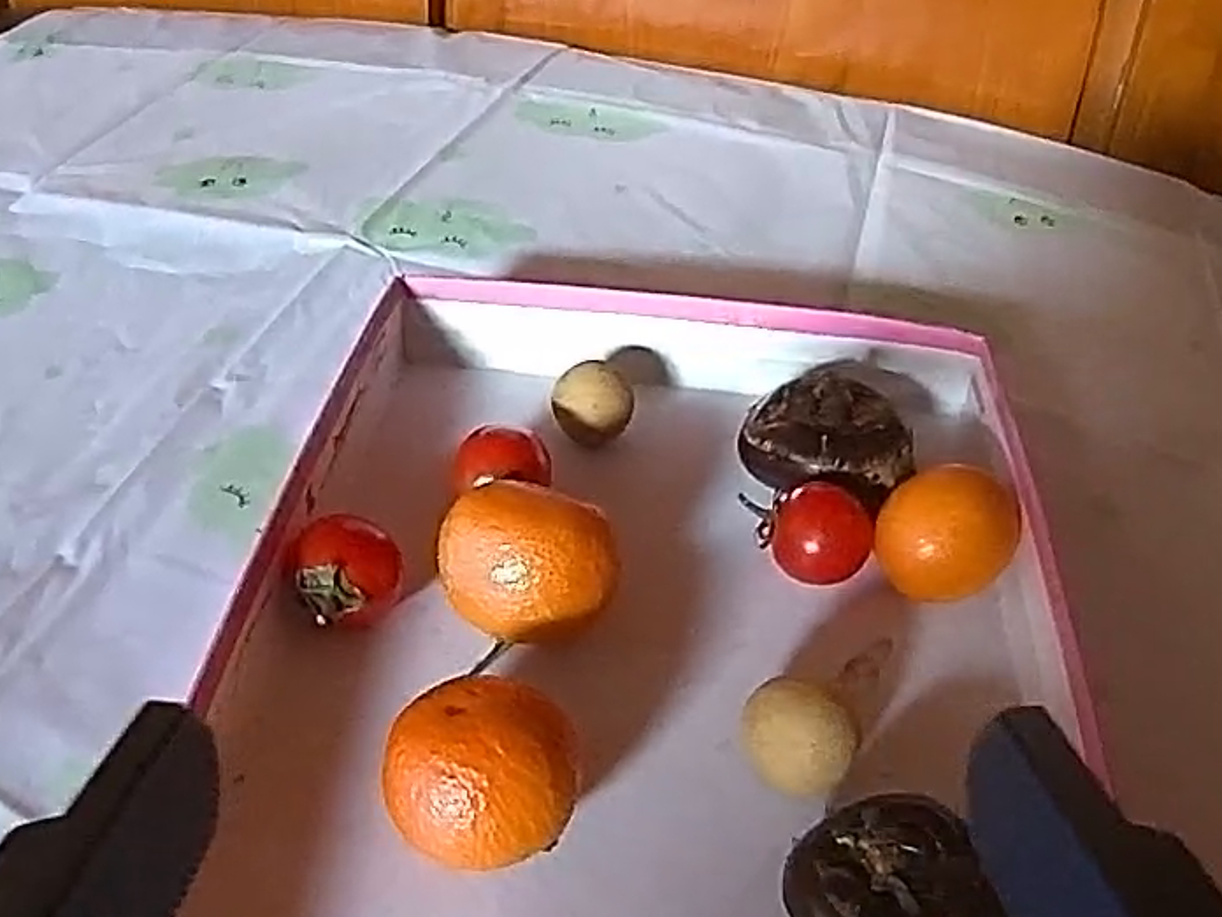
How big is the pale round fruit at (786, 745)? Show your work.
True span ≈ 2.3 cm
Edges: (759, 773), (836, 696)
Span in pixels = √((836 - 759)² + (773 - 696)²) = 109 px
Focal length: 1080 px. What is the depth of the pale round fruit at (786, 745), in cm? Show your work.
Distance = focal length × true span / span in pixels = 1080 × 2.3 / 109 = 22.8 cm
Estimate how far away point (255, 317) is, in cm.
36.2
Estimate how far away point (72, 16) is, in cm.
62.3
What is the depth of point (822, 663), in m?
0.26
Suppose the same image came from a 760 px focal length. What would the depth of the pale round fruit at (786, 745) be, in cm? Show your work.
Distance = focal length × true span / span in pixels = 760 × 2.3 / 109 = 16.0 cm
